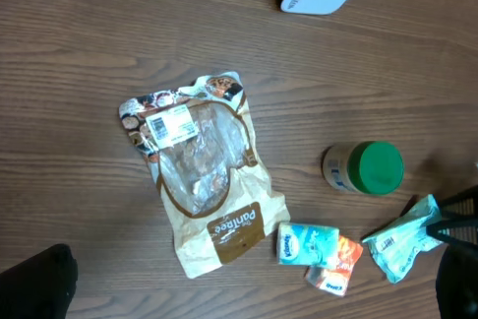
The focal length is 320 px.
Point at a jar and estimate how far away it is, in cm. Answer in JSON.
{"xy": [362, 166], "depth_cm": 37.4}
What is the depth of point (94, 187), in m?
0.371
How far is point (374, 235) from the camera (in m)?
0.456
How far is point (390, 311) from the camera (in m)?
0.481
